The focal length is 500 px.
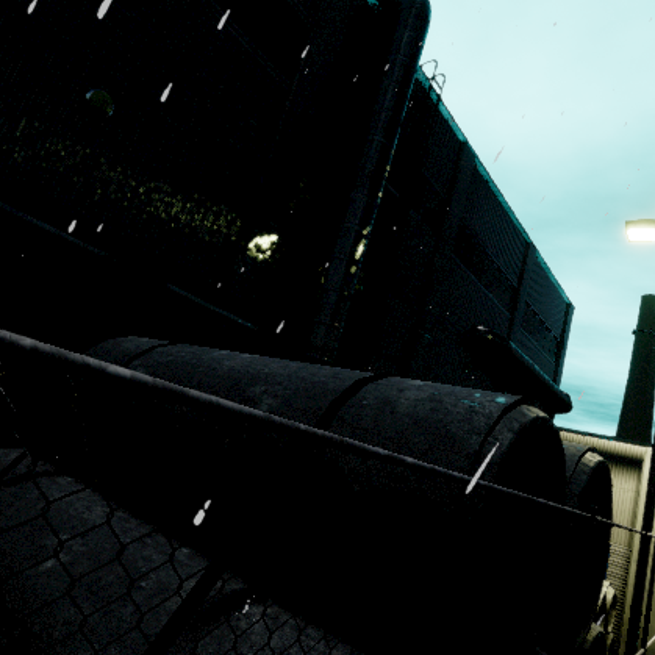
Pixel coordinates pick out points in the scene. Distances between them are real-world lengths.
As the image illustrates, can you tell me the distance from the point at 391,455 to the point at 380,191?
11.7 metres

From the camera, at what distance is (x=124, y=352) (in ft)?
20.3

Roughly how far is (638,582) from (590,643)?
18.9 feet

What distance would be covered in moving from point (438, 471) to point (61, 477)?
4629 mm

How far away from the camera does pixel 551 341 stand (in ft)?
94.8

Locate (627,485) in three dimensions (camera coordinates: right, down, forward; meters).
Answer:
(7.38, 3.86, 12.02)

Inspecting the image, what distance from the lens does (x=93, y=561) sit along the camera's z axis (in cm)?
363

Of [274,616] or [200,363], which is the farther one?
[200,363]

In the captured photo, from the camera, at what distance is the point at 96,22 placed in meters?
8.77

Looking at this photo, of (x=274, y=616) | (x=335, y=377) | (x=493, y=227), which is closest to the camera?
(x=274, y=616)

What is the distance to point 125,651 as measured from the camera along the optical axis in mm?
2871

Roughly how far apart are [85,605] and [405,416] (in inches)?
95.3

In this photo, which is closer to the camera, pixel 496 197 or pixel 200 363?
pixel 200 363

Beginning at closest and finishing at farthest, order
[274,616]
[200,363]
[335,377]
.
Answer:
[274,616] < [335,377] < [200,363]

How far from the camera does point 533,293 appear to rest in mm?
25878

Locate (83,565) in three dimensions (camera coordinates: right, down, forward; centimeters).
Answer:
(-174, 170, 362)

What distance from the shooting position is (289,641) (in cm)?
278

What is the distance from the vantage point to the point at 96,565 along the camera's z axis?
3.59 metres

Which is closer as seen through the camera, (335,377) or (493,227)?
(335,377)

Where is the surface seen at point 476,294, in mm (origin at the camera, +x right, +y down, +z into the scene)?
(6251, -1374, 20713)

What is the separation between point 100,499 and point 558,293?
1149 inches

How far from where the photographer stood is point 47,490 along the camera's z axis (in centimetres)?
482

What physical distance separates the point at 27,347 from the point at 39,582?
356cm
